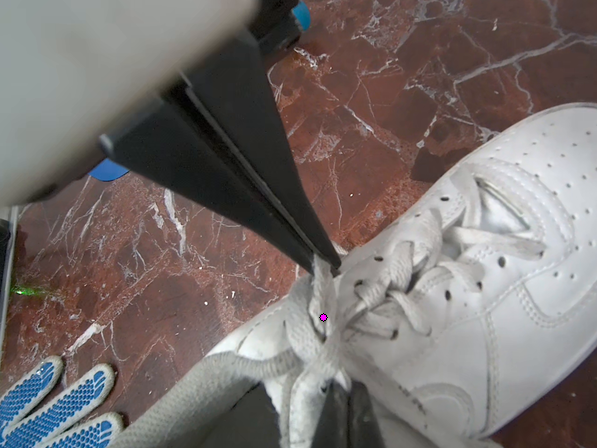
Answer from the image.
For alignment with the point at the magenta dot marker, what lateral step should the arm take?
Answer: Left by 5 millimeters.
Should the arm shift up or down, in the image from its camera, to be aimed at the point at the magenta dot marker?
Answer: Up.
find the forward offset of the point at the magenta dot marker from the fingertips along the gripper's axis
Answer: 10 millimeters.
